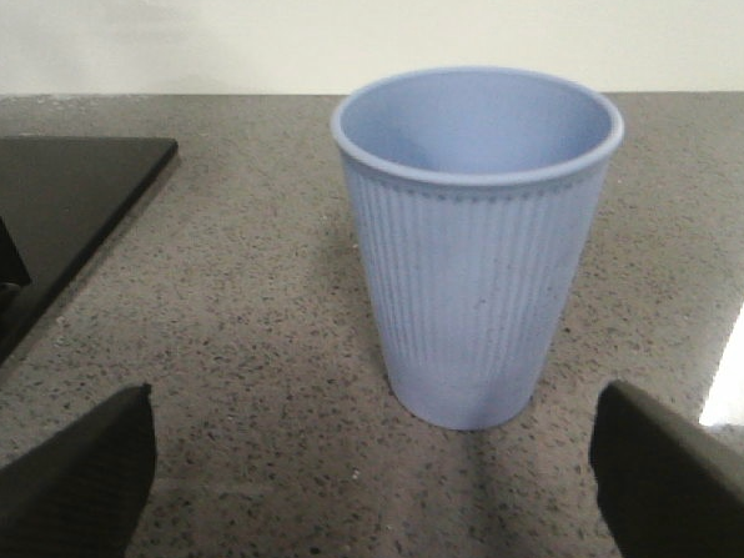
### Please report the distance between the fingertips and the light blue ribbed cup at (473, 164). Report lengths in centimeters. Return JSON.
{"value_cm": 12.5}

